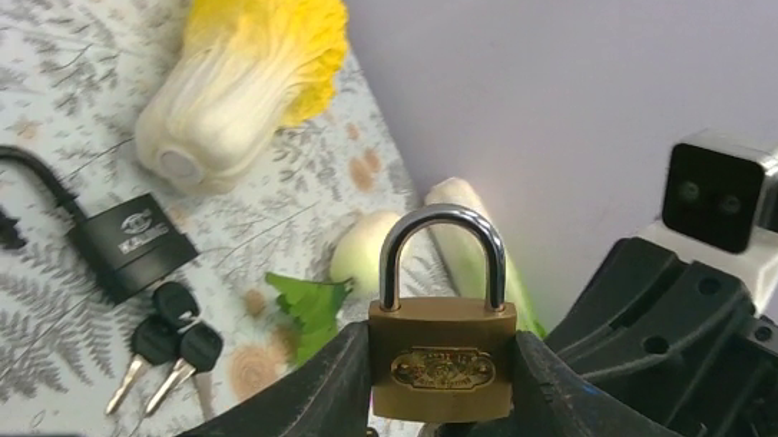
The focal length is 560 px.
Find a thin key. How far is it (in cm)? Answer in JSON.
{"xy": [174, 300], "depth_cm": 33.3}
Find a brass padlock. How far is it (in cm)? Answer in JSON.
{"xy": [437, 347], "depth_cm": 13.8}
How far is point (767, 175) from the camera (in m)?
0.212
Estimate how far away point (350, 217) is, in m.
0.561
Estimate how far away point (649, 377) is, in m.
0.196
